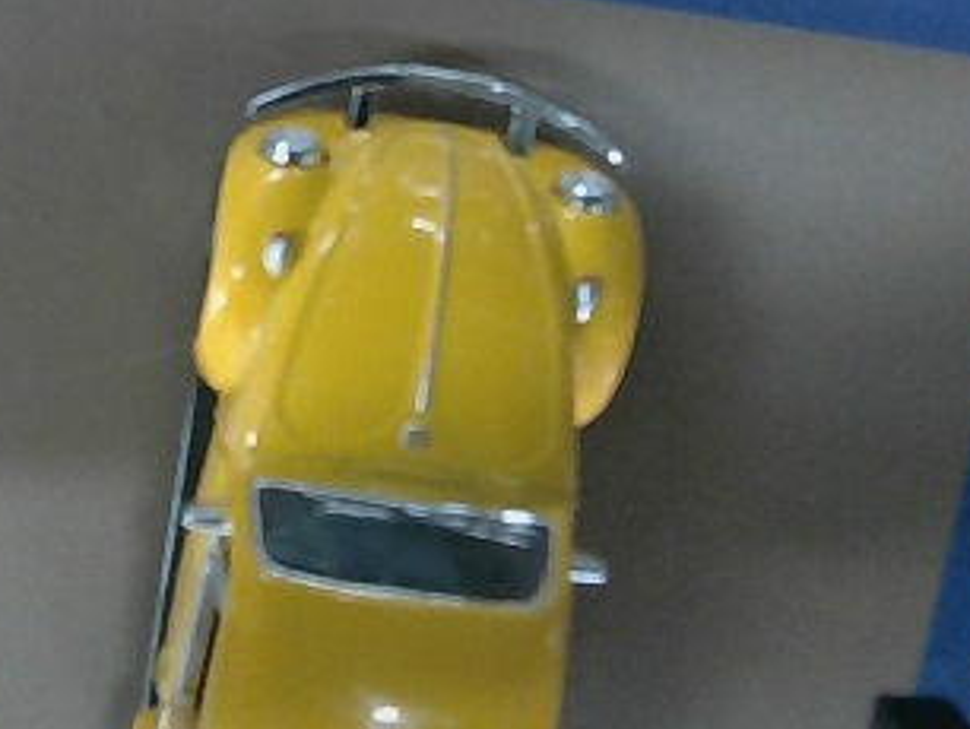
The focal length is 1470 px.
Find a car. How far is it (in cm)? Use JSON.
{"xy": [423, 293], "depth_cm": 15.5}
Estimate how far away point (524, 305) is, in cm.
15.6
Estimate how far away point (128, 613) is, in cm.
18.8
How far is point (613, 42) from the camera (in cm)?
17.9
